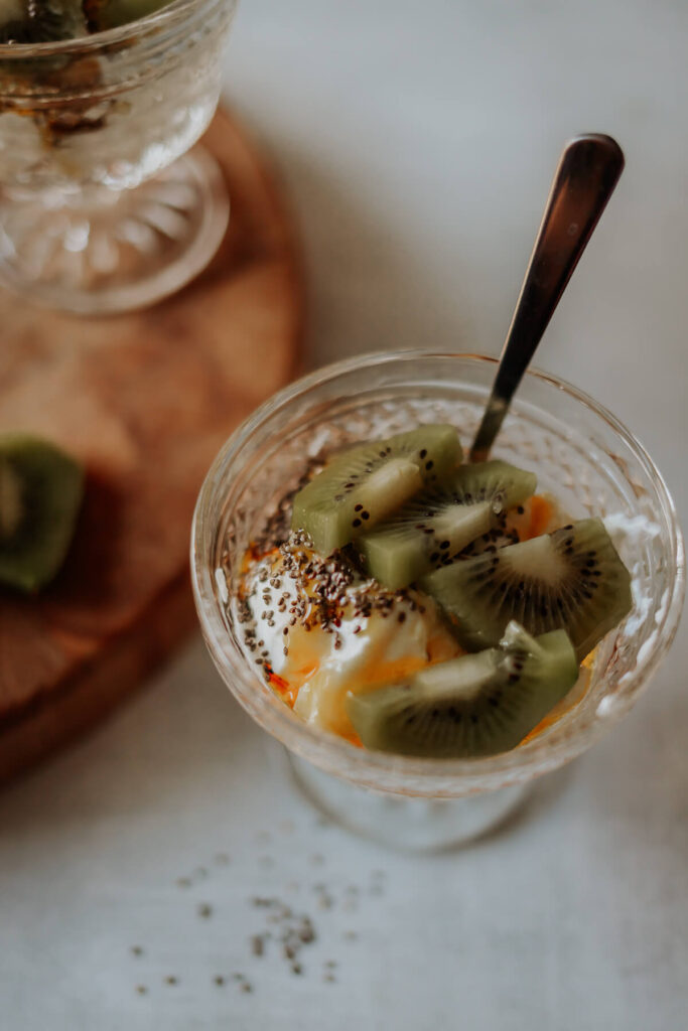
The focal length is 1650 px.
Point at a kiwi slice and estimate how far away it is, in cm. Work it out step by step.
Location: (470, 699)
Endpoints: (359, 736), (575, 664)
Span in pixels = √((575 - 359)² + (736 - 664)²) = 228 px
Physical span ≈ 4.7 cm
Depth = focal length × physical span / span in pixels = 1650 × 4.7 / 228 = 34.0 cm
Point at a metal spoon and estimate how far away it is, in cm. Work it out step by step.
Location: (551, 266)
Endpoints: (473, 461), (603, 136)
Span in pixels = √((603 - 473)² + (461 - 136)²) = 350 px
Physical span ≈ 7.5 cm
Depth = focal length × physical span / span in pixels = 1650 × 7.5 / 350 = 35.4 cm
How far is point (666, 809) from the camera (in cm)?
40.8
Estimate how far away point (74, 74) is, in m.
0.387
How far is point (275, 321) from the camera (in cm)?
45.0
